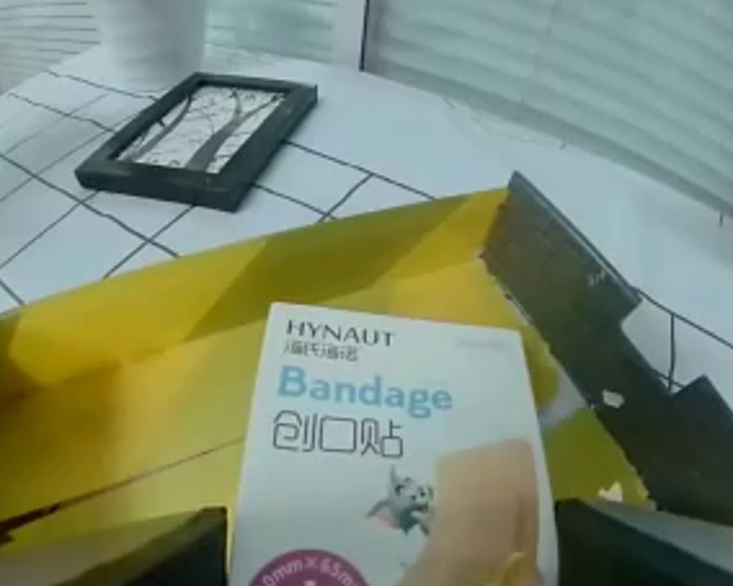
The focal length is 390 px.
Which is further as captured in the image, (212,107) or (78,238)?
(212,107)

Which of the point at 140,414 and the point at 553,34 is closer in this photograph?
the point at 140,414

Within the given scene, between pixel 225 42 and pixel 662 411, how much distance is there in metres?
0.520

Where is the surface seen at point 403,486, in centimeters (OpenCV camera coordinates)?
(0.9, 5.1, 9.5)

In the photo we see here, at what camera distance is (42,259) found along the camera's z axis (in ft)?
0.605

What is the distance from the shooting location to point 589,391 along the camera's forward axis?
0.151 m

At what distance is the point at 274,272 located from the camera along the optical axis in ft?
0.492

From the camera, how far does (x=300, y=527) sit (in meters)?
0.087

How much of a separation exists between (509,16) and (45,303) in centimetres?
37.3

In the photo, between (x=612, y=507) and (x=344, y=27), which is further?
(x=344, y=27)

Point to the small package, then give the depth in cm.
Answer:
(396, 556), 8.5 cm

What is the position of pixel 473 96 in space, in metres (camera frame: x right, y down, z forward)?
(0.100, -0.191, 0.349)

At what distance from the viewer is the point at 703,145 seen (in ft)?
0.881

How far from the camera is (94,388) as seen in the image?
136mm

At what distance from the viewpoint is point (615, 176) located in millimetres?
287

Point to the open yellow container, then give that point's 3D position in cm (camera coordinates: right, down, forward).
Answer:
[83, 391], at (-11.3, 3.7, 13.4)

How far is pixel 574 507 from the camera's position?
82 millimetres

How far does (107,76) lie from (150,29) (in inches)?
4.50

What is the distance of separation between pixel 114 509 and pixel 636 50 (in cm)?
43.6
